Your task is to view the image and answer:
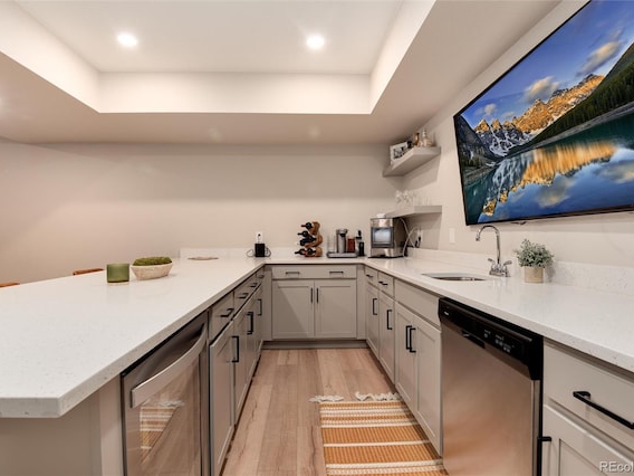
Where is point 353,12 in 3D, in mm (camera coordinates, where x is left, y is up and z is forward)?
(-238, 1484, 2053)

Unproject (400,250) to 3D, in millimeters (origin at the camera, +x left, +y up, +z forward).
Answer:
(-896, -138, 3367)

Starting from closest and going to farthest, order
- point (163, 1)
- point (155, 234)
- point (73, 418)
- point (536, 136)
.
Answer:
point (73, 418), point (536, 136), point (163, 1), point (155, 234)

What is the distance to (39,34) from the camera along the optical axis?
2131 mm

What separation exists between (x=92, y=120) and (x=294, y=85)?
76.6 inches

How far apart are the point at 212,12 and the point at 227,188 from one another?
1965mm

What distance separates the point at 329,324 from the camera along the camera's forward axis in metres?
3.16

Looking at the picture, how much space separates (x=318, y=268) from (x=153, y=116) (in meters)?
2.11

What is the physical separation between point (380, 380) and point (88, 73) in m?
3.49

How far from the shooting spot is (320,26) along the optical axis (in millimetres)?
2184

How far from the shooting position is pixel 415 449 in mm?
1674

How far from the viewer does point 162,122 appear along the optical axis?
2.99 meters

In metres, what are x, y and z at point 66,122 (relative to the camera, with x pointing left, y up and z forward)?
(2.43, 1.12, 2.99)

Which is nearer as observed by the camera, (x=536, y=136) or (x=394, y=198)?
(x=536, y=136)

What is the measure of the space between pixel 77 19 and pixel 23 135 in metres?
2.06

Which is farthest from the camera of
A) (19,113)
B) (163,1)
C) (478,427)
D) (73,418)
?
(19,113)

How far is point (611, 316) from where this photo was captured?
90 cm

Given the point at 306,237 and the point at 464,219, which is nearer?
the point at 464,219

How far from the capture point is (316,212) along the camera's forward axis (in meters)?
3.79

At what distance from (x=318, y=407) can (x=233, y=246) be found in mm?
2228

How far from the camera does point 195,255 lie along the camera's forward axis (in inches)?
147

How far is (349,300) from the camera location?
318cm

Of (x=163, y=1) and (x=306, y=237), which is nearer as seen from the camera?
(x=163, y=1)
